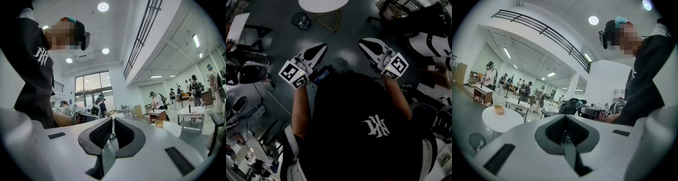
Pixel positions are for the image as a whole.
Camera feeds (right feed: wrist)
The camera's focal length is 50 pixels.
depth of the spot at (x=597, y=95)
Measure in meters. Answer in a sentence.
The camera's distance to the spot at (x=597, y=95) comes out to 2.18 metres.
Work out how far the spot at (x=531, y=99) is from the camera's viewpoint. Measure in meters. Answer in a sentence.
In camera coordinates, the spot at (x=531, y=99) has a depth of 3.37 metres.
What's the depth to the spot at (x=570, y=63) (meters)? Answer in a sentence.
Along the camera's viewing axis, the spot at (x=570, y=63) is 2.06 metres out.
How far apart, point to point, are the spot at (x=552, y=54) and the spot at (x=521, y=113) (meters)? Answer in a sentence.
distance from the spot at (x=552, y=54) to the spot at (x=521, y=113) is roughly 2.24 metres
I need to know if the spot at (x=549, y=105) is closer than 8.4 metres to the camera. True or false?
True
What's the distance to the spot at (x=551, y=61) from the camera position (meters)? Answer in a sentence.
From the viewpoint of this photo, the spot at (x=551, y=61) is 2.41 metres away.
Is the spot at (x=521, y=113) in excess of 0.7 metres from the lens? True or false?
True
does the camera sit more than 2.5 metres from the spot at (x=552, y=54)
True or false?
False
